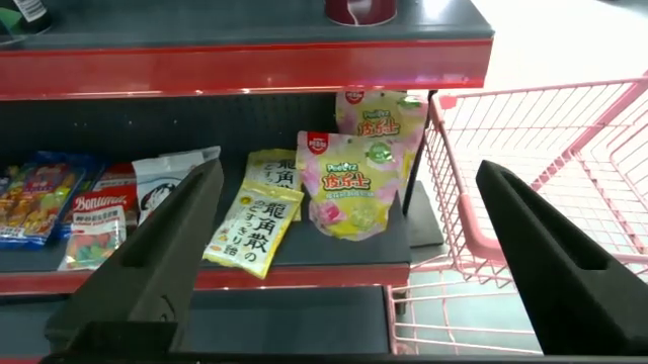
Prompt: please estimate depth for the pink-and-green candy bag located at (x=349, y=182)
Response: Roughly 556 millimetres.

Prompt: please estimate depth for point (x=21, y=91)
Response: Roughly 296 millimetres.

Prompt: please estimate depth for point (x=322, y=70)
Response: Roughly 290 millimetres.

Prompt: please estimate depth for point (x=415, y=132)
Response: Roughly 634 millimetres.

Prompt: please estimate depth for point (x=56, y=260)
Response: Roughly 623 millimetres.

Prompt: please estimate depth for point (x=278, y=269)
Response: Roughly 603 millimetres.

